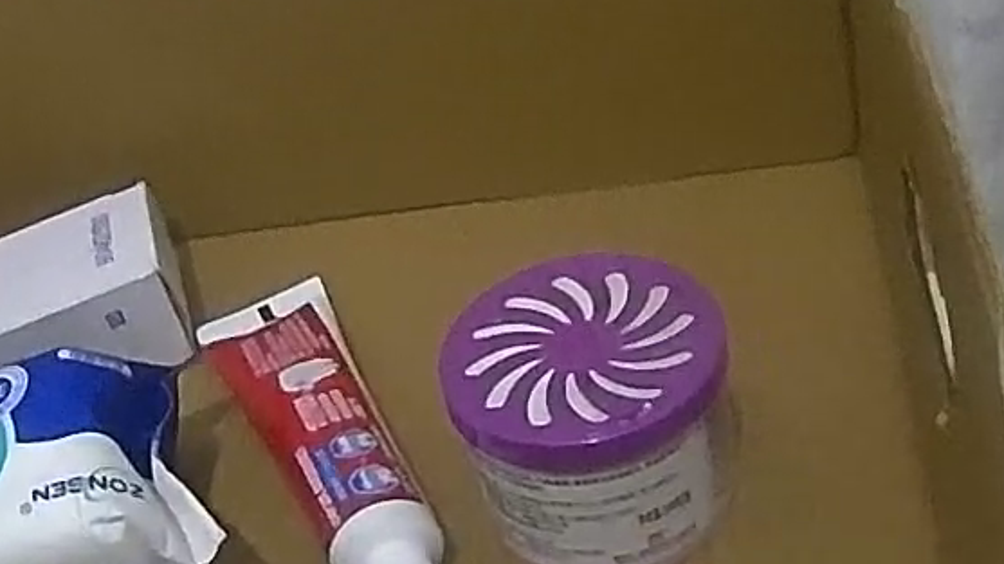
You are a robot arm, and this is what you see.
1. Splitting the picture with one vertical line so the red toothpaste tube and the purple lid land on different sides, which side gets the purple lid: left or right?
Right.
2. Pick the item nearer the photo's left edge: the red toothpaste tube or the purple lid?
The red toothpaste tube.
